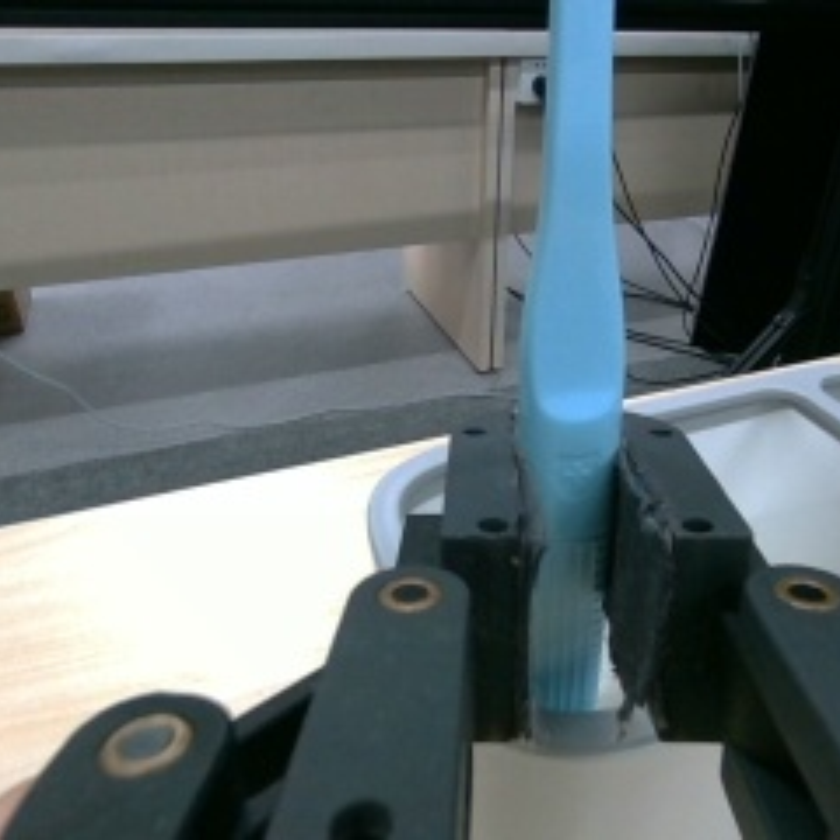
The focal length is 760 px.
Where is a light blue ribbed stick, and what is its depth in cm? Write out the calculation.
Location: (575, 306)
Endpoints: (523, 355), (621, 355)
Size in pixels = 621 - 523 = 98 px
Real size ≈ 1.1 cm
Distance from the camera = focal length × real size / size in pixels = 760 × 1.1 / 98 = 8.5 cm
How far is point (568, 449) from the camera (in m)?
0.09
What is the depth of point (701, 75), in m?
1.55
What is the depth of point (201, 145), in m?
1.27
